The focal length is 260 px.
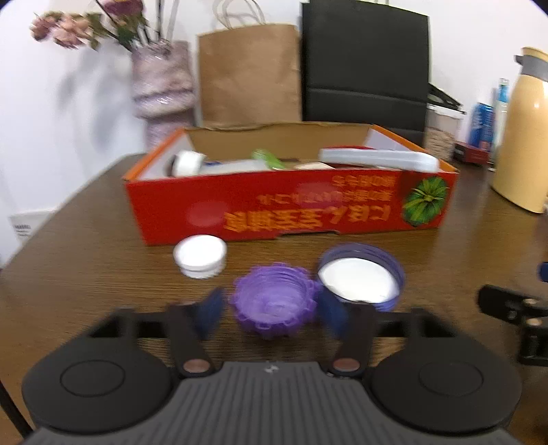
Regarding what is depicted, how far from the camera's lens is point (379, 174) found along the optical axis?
0.203 metres

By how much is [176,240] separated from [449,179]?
0.277 metres

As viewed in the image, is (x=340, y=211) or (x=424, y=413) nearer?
(x=424, y=413)

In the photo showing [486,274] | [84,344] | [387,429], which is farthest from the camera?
[486,274]

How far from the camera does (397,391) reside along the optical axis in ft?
0.149

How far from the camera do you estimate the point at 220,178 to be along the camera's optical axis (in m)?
0.195

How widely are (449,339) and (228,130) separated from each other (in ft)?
1.303

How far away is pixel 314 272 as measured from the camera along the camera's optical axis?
7.83 inches

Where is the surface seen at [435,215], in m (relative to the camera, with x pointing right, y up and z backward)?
(0.177, 0.014, -0.236)

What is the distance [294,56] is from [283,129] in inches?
6.72

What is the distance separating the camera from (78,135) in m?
0.524

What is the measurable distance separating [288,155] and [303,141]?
0.035 metres

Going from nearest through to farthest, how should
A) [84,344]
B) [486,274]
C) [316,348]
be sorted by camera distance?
1. [84,344]
2. [316,348]
3. [486,274]

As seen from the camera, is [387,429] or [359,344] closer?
[387,429]

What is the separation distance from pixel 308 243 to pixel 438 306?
0.419 feet

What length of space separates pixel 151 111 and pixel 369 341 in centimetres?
48.3

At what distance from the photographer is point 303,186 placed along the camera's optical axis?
205mm

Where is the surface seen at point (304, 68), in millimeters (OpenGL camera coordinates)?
(61, 303, -415)

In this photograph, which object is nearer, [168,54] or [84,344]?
[84,344]

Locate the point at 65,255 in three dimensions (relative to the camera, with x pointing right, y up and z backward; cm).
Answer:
(-23.3, -3.0, -21.8)

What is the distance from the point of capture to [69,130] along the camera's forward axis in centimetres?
51.2

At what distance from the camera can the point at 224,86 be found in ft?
1.449

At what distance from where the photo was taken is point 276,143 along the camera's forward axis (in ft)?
1.327
